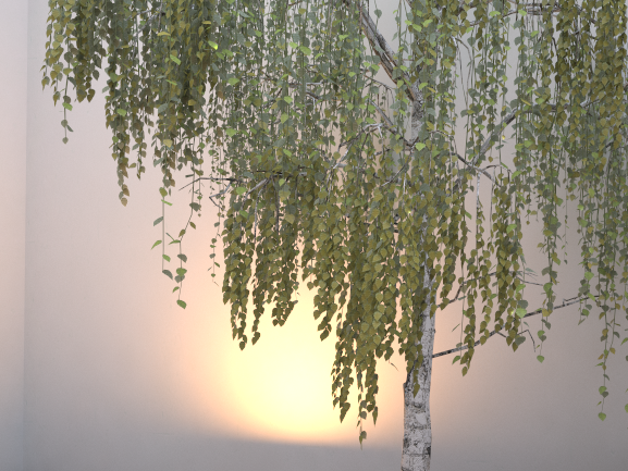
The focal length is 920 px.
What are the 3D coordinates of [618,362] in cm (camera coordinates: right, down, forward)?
(118, 49, 346)

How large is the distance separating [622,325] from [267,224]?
1.59 metres

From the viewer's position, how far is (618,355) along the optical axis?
3461 mm

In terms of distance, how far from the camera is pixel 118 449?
472 centimetres

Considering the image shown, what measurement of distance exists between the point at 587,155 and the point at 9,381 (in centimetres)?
334

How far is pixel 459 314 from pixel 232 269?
1.46m

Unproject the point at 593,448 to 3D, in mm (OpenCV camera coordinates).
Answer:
(1093, 850, 3493)

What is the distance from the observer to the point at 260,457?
14.1ft

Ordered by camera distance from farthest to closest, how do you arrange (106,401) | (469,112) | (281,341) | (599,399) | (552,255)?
1. (106,401)
2. (281,341)
3. (599,399)
4. (552,255)
5. (469,112)

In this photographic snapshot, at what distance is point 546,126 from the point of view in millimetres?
2550

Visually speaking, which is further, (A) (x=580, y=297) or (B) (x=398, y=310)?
(B) (x=398, y=310)

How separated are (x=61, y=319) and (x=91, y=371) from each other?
30cm

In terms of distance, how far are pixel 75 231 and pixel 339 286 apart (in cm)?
277

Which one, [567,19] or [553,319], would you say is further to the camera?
[553,319]

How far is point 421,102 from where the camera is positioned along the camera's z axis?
10.8ft

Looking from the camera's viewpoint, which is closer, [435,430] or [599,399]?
[599,399]

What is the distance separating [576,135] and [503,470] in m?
1.75

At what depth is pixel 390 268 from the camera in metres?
2.17

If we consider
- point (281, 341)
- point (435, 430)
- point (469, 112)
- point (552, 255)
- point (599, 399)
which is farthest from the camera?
point (281, 341)

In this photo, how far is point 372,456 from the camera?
401 centimetres

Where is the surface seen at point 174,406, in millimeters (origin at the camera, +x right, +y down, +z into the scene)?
(-620, 801, 4561)

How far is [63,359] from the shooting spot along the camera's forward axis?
4.90 m

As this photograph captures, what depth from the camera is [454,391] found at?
3827 millimetres
